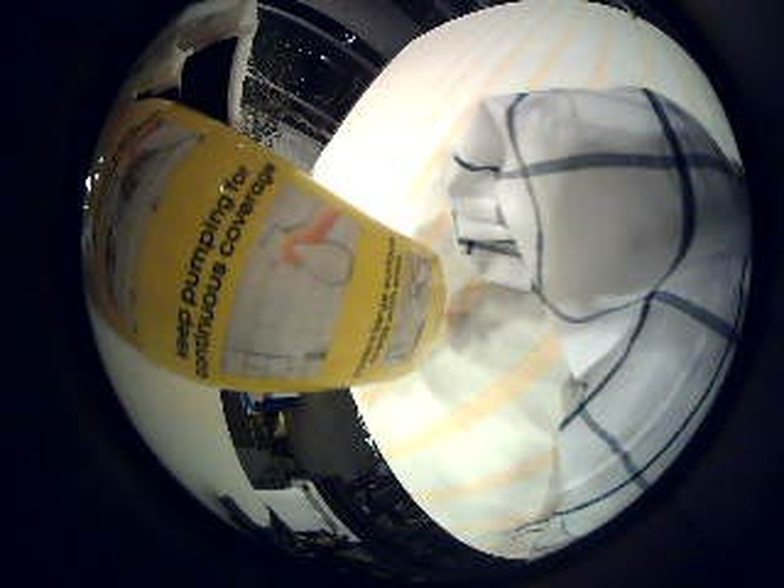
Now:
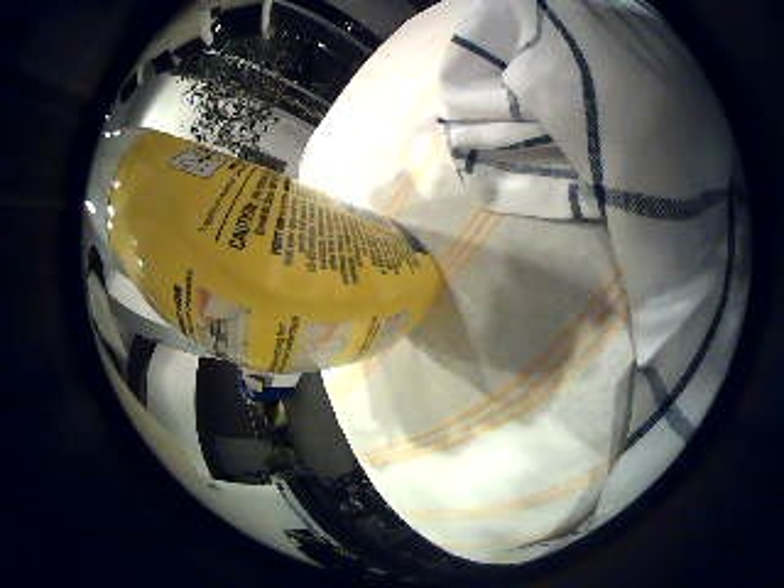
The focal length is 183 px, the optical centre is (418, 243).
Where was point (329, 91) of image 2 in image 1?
[332, 107]
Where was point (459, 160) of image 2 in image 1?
[462, 245]
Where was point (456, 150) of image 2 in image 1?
[461, 239]
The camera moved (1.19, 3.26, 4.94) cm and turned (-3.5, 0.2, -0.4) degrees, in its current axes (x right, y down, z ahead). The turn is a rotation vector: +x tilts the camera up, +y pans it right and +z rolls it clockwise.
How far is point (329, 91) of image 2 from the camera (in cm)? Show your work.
Same point in image 1: (332, 107)
Lens distortion: too large to triangulate
Depth by eye ≈ 209.1 cm
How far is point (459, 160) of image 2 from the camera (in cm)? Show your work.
Same point in image 1: (462, 245)
Lens distortion: small
With the camera's turn undone = (462, 245) rotated by (3.5, -0.2, 0.4) degrees = (461, 234)
Disparity in y = 234 - 160 = 74 px
Pixels from centre = 234 - 243 = -9 px
Depth = (focal length * move down - pixels from centre * move ahead) / disparity = (183 * 3.26 - (-9) * 4.94) / 74 = (596.58 - (-44.46)) / 74 = 641.04 / 74 = 8.7 cm
